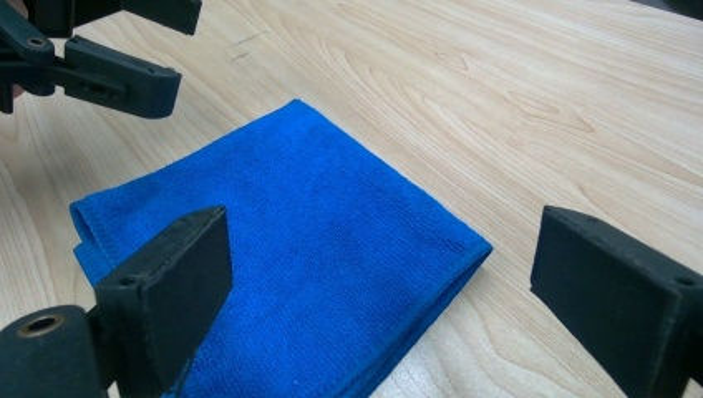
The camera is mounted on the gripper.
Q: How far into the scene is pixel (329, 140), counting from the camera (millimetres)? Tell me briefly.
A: It's roughly 202 mm from the lens.
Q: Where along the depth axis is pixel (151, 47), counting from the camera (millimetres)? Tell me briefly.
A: It's 323 mm away.
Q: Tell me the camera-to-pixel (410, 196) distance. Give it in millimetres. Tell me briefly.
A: 175 mm, roughly.
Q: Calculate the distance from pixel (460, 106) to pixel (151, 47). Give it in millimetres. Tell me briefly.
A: approx 275 mm
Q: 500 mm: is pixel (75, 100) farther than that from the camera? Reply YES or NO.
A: NO.
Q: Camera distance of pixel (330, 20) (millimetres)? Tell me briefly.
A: The camera is 334 mm from pixel (330, 20).
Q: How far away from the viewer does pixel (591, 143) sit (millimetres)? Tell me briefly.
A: 225 mm or so.
